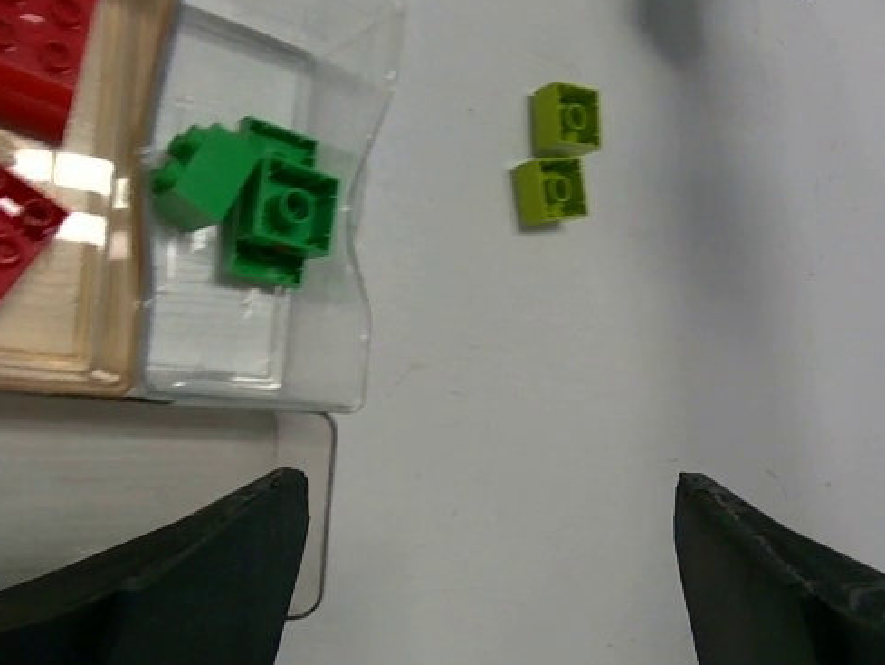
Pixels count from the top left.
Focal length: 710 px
(1) If the camera were focused on the green brick at pixel [565, 109], would switching to the dark green lego at pixel [198, 182] mean focusing farther away?
Options: no | yes
Solution: no
(2) A person stands across from the camera looking straight at it. To that person, is the green brick at pixel [565, 109] on the left or right side of the dark green lego at pixel [198, 182]?
Options: right | left
Solution: left
(3) In a re-render with exponential distance fog, which would show weaker contrast, the dark green lego at pixel [198, 182] or the green brick at pixel [565, 109]?
Options: the green brick | the dark green lego
Solution: the green brick
(4) To have a horizontal scan of the image reach the green brick at pixel [565, 109] only after the dark green lego at pixel [198, 182], should it begin at the right or left edge?
Options: right | left
Solution: left
